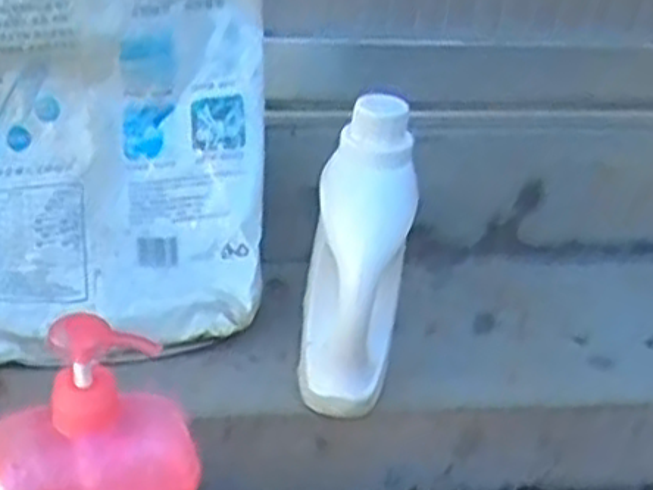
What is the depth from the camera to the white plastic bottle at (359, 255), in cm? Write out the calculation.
Edges: (381, 92), (340, 417)
Physical span across the line of sight ≈ 28.6 cm
Span in pixels = sqrt((381 - 340)^2 + (417 - 92)^2) = 328 px
Focal length ≈ 990 px
Depth = focal length * physical span / span in pixels = 990 * 28.6 / 328 = 86.3 cm
